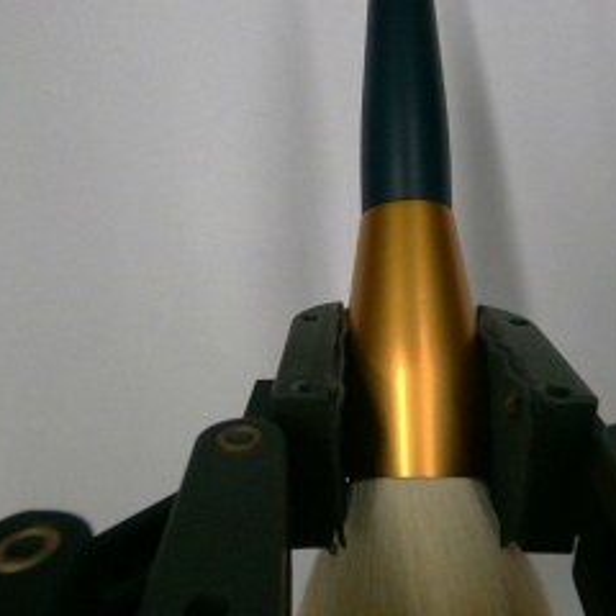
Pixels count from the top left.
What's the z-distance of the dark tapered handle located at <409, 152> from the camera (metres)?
about 0.092m

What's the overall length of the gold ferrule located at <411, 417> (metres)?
about 0.043m

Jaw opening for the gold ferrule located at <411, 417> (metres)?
about 0.020m

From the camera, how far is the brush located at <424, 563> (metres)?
about 0.068m

